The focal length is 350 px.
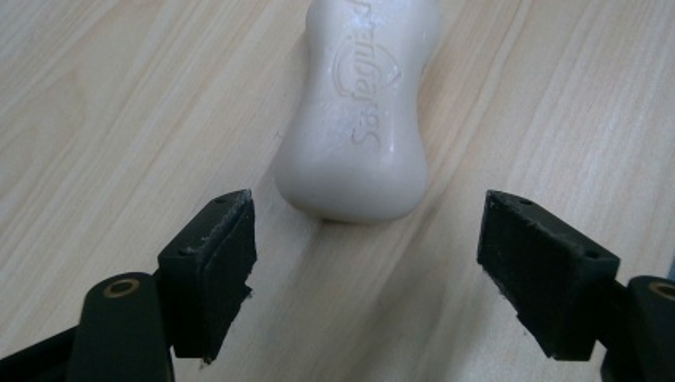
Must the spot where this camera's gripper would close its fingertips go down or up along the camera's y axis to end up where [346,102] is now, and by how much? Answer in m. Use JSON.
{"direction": "up", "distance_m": 0.036}

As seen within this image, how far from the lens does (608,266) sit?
64 millimetres

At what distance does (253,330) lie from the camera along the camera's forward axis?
127 millimetres

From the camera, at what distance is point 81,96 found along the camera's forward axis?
0.518 feet

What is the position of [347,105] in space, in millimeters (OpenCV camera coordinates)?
(3, -27, 110)

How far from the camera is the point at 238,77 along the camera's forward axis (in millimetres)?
153

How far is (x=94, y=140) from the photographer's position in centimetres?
15.2

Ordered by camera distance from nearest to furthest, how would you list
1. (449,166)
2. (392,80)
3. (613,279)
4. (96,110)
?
(613,279)
(392,80)
(449,166)
(96,110)

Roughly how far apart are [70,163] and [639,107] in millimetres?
237

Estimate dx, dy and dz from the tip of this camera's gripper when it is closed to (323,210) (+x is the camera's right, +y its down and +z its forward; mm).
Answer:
(-14, -1, 1)

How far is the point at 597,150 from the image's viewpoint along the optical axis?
13.2 centimetres

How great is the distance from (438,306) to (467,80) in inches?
3.60

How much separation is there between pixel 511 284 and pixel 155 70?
166 mm

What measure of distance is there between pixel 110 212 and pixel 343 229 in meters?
0.097

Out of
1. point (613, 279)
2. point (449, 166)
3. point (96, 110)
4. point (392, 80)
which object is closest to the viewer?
point (613, 279)

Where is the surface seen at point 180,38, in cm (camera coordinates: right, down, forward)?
(-7.4, -7.1, 16.1)

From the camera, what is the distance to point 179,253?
6.7 centimetres

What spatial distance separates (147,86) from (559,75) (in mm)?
178

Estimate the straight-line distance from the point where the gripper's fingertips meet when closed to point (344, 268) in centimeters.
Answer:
2.7

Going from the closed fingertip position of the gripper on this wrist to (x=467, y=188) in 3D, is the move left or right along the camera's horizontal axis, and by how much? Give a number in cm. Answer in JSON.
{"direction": "right", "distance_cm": 4.0}

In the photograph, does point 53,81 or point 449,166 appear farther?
point 53,81

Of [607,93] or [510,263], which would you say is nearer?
[510,263]

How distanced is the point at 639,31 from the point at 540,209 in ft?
0.391

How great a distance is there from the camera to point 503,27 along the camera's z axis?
0.486 feet

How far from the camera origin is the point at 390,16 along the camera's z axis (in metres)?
0.119

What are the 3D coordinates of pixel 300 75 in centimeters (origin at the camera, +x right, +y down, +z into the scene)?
(-1.6, -5.1, 15.1)

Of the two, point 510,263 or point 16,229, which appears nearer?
point 510,263
